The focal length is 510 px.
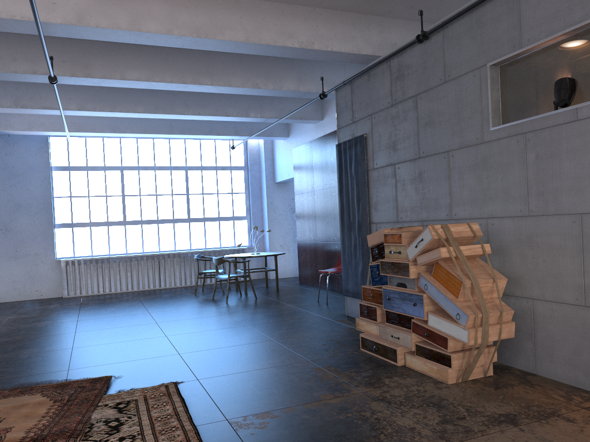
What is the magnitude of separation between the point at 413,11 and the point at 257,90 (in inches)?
103

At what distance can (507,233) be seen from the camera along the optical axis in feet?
14.8

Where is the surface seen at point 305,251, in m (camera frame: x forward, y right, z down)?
(11.50, -0.25, 0.44)

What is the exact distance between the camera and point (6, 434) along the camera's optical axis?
3.45m

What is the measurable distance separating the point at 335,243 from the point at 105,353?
5.19 m

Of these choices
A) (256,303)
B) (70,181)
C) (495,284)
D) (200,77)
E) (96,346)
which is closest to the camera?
(495,284)

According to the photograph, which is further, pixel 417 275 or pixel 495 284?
pixel 417 275

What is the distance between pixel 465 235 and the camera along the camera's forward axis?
4.33 meters

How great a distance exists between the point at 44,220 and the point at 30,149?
161cm

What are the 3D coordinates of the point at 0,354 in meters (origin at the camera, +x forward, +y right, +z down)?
(6.05, -3.75, 1.46)

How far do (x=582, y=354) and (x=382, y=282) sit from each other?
1.92 metres

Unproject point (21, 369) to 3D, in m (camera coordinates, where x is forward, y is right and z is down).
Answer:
(5.32, -3.08, 1.43)

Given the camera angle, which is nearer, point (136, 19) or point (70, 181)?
point (136, 19)

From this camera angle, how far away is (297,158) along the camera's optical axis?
38.3ft

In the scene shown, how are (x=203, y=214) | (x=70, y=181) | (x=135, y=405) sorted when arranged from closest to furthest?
(x=135, y=405)
(x=70, y=181)
(x=203, y=214)

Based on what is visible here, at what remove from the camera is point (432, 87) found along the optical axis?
5369 mm

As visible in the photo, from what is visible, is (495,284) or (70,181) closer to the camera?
(495,284)

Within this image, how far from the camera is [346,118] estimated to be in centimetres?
718

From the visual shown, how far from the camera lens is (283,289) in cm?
1089

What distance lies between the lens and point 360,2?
6055mm

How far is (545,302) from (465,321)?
0.75 meters

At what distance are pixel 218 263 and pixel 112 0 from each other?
5251 mm

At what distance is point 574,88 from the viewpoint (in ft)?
12.8
